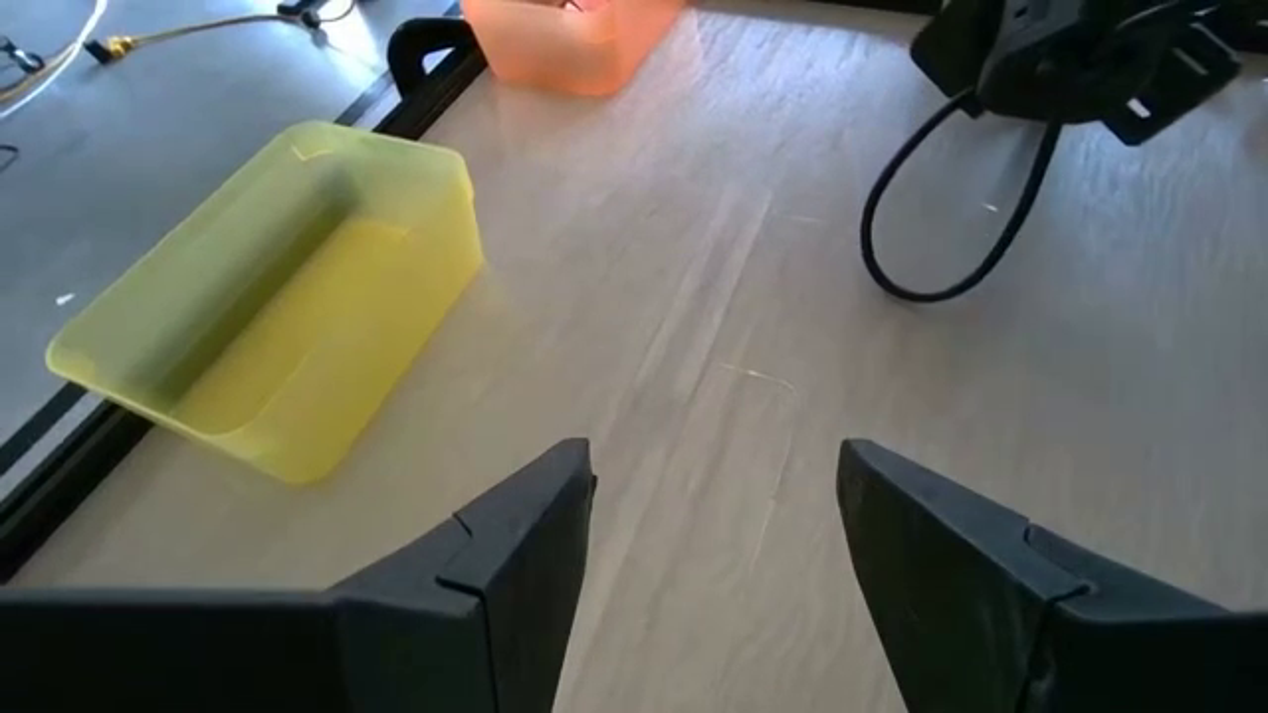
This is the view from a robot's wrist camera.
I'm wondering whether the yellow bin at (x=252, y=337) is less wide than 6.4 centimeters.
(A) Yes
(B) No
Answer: B
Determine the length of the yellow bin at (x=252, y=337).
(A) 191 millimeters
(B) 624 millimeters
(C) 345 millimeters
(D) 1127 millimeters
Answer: A
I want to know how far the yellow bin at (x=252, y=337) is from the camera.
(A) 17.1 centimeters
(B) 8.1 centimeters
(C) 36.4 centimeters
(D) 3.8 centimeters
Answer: C
